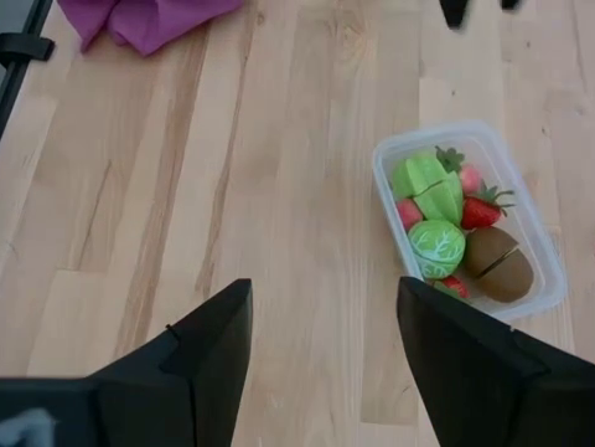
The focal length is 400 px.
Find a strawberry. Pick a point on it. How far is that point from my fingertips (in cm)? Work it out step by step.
Where the fingertips would meet: pixel (323, 294), depth ≈ 10.9 cm
Strawberry: pixel (484, 211), depth ≈ 35.0 cm
Ahead = object depth - fingertip depth = 35.0 - 10.9 = 24.1 cm
Right of the fingertips ≈ 16.4 cm
Down from the fingertips ≈ -3.1 cm
Straight-line distance = √(ahead² + right² + down²) = √(24.1² + 16.4² + (-3.1)²) = 29.3 cm
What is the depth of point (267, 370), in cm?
33.8
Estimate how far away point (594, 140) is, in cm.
41.9
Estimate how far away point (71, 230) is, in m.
0.37
